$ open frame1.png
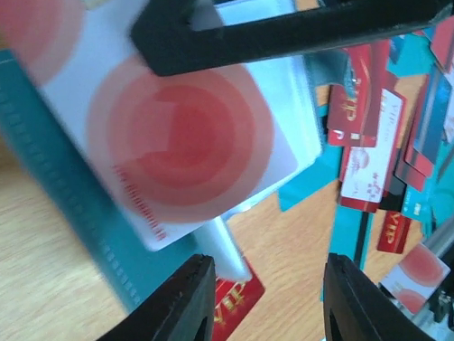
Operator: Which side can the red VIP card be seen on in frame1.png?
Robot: right
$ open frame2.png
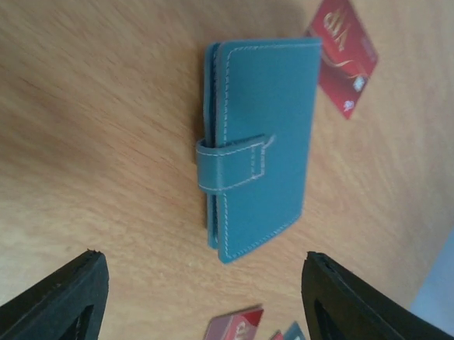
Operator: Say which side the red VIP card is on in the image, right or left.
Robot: right
